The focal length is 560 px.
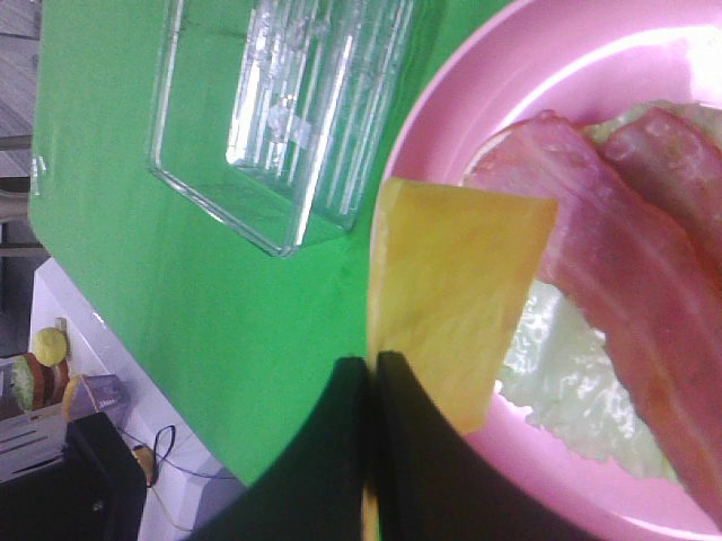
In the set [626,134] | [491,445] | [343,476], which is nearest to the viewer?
[343,476]

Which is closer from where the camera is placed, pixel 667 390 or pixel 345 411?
pixel 345 411

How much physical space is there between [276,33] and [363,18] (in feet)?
0.212

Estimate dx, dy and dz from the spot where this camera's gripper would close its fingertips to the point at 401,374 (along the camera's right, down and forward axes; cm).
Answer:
(0.7, -0.8, -1.4)

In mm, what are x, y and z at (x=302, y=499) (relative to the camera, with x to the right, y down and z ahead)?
(-7, 30, 69)

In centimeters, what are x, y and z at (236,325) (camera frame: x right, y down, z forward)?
(-8.0, 4.8, 36.4)

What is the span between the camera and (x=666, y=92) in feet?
0.595

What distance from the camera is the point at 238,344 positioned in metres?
0.364

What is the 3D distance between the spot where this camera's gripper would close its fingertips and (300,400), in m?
0.218

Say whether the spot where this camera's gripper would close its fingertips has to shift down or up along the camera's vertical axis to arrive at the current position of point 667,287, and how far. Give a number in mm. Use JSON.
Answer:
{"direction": "up", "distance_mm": 22}

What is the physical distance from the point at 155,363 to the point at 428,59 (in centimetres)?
32.5

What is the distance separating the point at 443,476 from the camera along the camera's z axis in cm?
7.4

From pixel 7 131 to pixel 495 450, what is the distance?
8.541 feet

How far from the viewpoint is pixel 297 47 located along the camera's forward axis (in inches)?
11.70

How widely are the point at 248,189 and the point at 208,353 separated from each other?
12.9cm

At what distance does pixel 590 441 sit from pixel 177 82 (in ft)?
0.880

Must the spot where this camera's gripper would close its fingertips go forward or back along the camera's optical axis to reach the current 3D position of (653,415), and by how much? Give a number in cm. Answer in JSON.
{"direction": "forward", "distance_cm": 2.2}

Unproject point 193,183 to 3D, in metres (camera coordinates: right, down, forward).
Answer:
(-0.093, -0.037, 0.313)

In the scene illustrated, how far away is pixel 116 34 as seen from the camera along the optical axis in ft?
1.402

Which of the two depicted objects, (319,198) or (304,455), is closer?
(304,455)

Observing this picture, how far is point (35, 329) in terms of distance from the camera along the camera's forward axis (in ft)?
4.312

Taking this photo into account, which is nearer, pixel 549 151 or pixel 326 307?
pixel 549 151

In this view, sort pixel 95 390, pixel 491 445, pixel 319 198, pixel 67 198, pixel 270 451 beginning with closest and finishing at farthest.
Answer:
pixel 491 445 < pixel 319 198 < pixel 270 451 < pixel 67 198 < pixel 95 390

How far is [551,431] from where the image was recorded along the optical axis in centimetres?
19.8

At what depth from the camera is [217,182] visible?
1.170 ft

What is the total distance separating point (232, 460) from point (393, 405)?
325 mm

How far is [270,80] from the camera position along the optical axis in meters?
0.315
